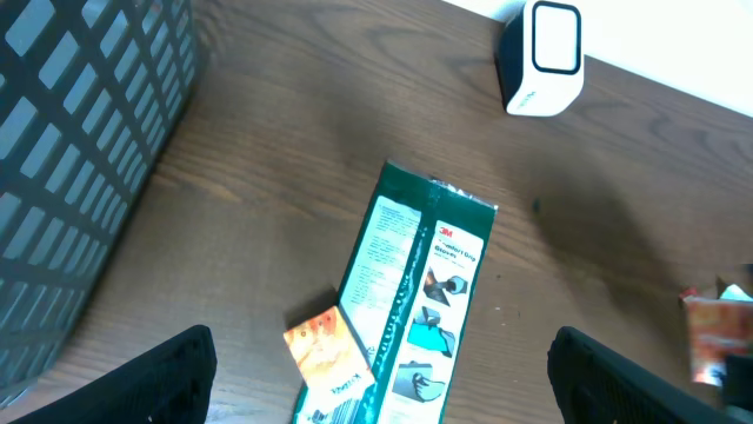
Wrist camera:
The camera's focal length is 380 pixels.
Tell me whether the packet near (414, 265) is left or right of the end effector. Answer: right
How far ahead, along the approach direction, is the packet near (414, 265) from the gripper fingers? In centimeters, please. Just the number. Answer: 26.6
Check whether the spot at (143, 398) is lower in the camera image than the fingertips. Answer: yes
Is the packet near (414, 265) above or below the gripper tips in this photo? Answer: above
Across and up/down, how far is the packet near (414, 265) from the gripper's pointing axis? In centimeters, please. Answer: 3.6 to the right, then 15.4 down
